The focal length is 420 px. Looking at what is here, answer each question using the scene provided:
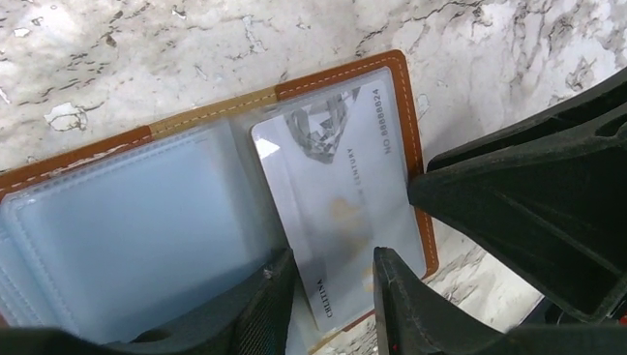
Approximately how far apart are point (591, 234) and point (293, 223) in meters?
0.097

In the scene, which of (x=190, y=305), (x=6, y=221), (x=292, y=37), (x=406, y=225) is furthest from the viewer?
(x=406, y=225)

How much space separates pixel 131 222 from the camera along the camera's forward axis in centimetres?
11.4

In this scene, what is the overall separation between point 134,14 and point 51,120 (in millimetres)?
36

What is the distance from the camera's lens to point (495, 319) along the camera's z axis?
0.770ft

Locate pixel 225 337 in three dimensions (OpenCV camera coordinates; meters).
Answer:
(-0.015, 0.028, 0.073)

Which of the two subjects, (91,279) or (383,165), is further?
(383,165)

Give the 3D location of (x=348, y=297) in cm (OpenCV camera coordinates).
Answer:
(1.4, 4.7, 16.3)

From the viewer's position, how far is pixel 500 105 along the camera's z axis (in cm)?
20.9

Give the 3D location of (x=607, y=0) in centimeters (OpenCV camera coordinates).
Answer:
(18.1, -11.0, 24.7)

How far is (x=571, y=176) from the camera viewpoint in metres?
0.122

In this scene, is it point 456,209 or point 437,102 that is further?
point 437,102

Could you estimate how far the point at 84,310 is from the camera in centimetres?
10.9

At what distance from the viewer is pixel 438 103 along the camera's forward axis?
186 millimetres

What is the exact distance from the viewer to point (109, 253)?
111mm

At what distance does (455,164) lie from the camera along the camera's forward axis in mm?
152

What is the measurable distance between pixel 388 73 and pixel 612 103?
0.077 meters

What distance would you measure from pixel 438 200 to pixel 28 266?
12.8cm

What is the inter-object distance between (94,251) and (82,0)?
0.065 metres

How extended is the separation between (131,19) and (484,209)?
12.7 centimetres

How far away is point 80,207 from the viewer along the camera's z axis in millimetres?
107

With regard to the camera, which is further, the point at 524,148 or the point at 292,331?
the point at 292,331

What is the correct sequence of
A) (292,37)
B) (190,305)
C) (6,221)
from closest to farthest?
(6,221) → (190,305) → (292,37)
